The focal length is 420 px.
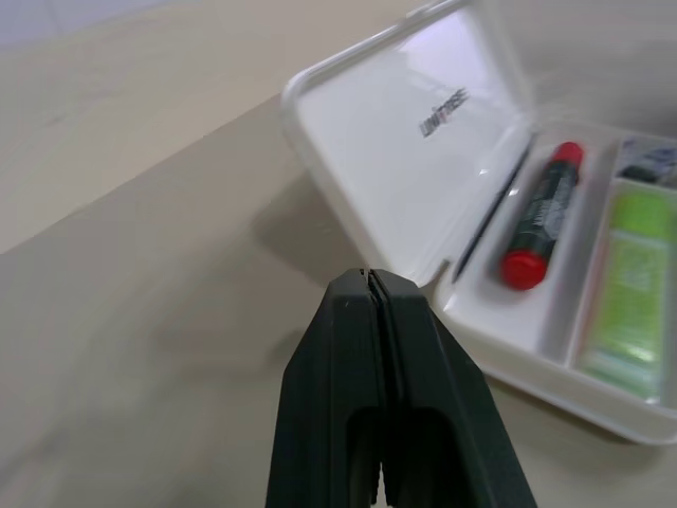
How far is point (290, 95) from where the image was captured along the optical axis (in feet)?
0.43

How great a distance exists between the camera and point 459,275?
0.18m

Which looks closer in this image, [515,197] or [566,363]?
[566,363]

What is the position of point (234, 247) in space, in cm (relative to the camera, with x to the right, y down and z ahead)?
(-4.7, -0.4, 19.2)

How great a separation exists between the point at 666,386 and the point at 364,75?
0.15 metres

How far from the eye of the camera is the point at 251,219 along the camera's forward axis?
207 mm

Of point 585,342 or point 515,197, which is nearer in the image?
point 585,342

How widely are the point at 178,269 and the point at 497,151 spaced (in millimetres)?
180

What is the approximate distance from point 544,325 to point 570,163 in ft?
0.37

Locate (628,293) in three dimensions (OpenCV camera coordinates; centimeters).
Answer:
(11.7, 1.5, 16.5)

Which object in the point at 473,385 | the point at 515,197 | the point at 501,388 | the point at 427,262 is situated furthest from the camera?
the point at 515,197

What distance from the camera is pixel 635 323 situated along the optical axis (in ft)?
0.51

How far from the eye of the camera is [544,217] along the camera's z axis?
19.1cm

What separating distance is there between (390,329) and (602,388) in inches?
3.76

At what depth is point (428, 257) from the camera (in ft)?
0.57

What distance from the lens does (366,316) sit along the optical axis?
72mm

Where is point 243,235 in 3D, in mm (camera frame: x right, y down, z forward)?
(-44, -10, 198)

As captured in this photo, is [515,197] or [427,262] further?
[515,197]

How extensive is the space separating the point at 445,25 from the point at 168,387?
0.674 ft

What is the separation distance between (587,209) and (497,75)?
92 mm

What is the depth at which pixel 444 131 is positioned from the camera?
19.5cm

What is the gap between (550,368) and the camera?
0.13 metres

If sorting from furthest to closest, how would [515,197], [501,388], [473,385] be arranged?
1. [515,197]
2. [501,388]
3. [473,385]
